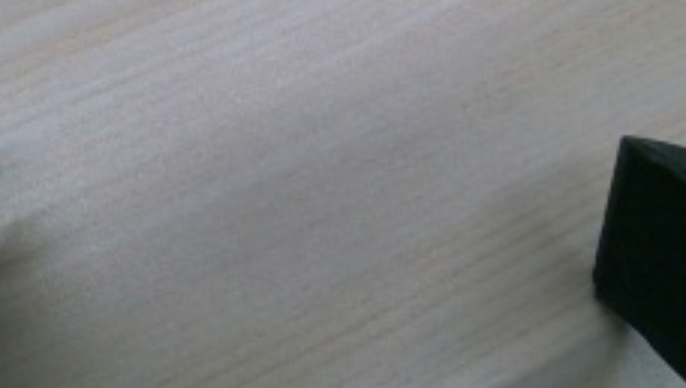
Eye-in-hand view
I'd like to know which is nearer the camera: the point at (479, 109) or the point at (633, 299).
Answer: That would be the point at (633, 299).
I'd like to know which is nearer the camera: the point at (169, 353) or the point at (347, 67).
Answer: That would be the point at (169, 353).
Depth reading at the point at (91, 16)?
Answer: Roughly 11 cm from the viewpoint.
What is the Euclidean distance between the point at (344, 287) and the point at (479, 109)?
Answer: 4 cm
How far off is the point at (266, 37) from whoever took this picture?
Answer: The depth is 11 cm.
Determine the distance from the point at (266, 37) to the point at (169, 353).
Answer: I get 6 cm.
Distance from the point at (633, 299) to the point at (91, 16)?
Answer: Straight line: 10 cm.
